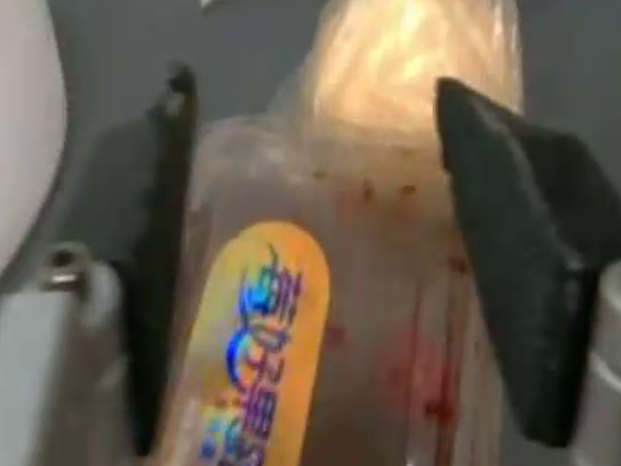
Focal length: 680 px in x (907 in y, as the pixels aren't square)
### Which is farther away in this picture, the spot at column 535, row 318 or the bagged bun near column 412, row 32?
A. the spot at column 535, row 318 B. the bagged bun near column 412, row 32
B. the bagged bun near column 412, row 32

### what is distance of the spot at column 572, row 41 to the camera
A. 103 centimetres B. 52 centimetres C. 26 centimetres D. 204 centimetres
C. 26 centimetres

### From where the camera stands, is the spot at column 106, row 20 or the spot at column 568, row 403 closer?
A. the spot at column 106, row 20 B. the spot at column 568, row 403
B. the spot at column 568, row 403

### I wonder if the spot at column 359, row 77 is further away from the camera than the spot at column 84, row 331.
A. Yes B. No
A. Yes

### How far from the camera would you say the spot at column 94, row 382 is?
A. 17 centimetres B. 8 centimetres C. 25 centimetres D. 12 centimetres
B. 8 centimetres

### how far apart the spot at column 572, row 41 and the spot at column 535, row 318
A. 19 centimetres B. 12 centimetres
A. 19 centimetres

